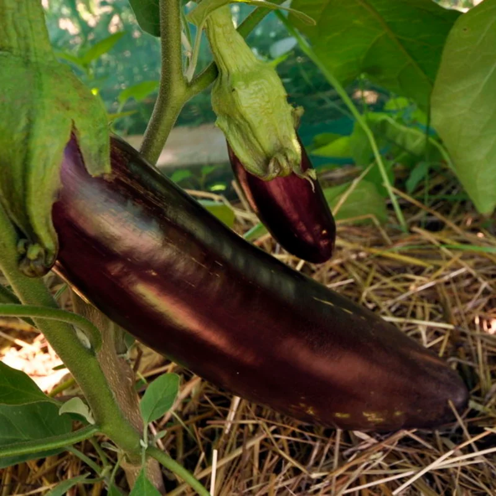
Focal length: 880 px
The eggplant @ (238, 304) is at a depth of 0.404 m.
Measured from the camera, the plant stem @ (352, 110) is 0.621 m away.
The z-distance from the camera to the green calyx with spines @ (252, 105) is 0.391 m.
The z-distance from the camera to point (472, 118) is 0.521 m.
